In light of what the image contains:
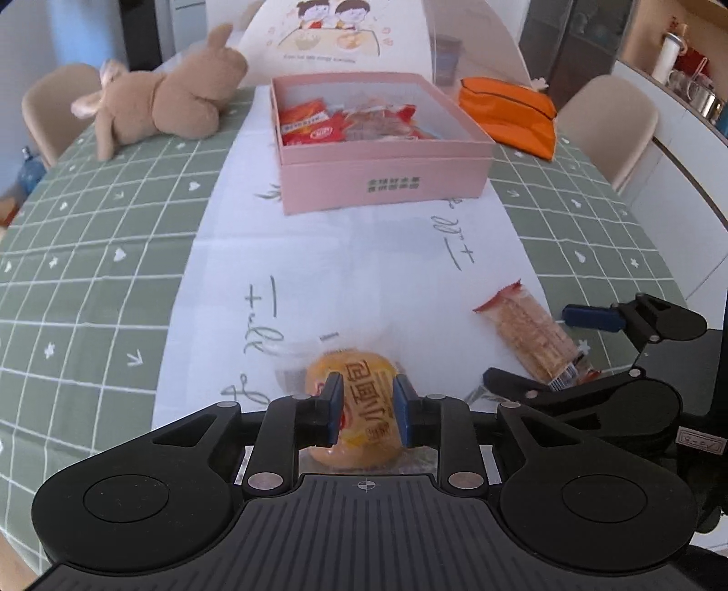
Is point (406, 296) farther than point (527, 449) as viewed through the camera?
Yes

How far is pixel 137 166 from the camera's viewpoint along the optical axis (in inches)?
12.84

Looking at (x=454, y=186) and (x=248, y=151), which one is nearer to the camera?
(x=454, y=186)

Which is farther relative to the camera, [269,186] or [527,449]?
[269,186]

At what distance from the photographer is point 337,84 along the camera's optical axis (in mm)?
363

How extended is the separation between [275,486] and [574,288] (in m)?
0.303

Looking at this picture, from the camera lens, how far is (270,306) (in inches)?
9.18

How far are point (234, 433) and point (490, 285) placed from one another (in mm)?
231

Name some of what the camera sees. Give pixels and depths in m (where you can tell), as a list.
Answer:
- snack packets (345,120): 0.311 m
- wrapped bun (364,409): 0.152 m
- chair (45,108)

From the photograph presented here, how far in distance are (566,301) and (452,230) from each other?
0.122 m

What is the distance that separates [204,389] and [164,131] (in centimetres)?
35.1

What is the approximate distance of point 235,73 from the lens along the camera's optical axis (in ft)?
1.064

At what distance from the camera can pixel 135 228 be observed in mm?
267

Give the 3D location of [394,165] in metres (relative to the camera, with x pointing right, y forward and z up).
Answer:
(0.025, 0.269, 0.113)

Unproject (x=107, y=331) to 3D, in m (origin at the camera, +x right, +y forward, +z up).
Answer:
(-0.197, 0.206, -0.024)

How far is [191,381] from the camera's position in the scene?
0.196 meters

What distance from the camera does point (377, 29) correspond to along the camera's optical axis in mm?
392

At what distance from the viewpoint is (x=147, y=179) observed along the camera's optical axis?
31.1cm
